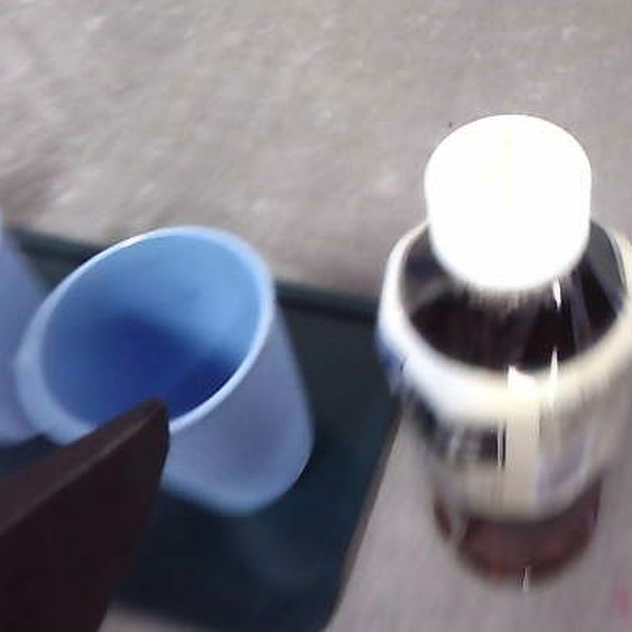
**Question:** how far is the dark tea bottle off the gripper centerline, left or right? A rough figure will do. Answer in a sentence.
**Answer:** Centering the tool tip on the dark tea bottle calls for a sideways translation of 2 cm to the right.

**Question:** I'd like to know the vertical offset, gripper frame, from my fingers' line to the dark tea bottle. A rough figure will do. Answer in a sentence.
**Answer:** The TCP, moving up or down in the tool frame to center on the dark tea bottle, needs to go 1 cm up.

**Question:** What translation, sideways and vertical only, points the jaws at the white cap? A rough figure will do. Answer in a sentence.
**Answer:** Lining the jaws up with the white cap requires a translation of 2 cm to the right and 4 cm up.

**Question:** gap between jaw tips and the black tray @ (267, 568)? A rough figure will do. Answer in a sentence.
**Answer:** From the end effector fingertips to the black tray it is 20 cm.

**Question:** How far ahead of the fingertips is the white cap, measured along the gripper's pointing direction? A rough figure will do. Answer in a sentence.
**Answer:** Only counting the approach direction, the white cap is forward of the fingertip plane by 3 cm.

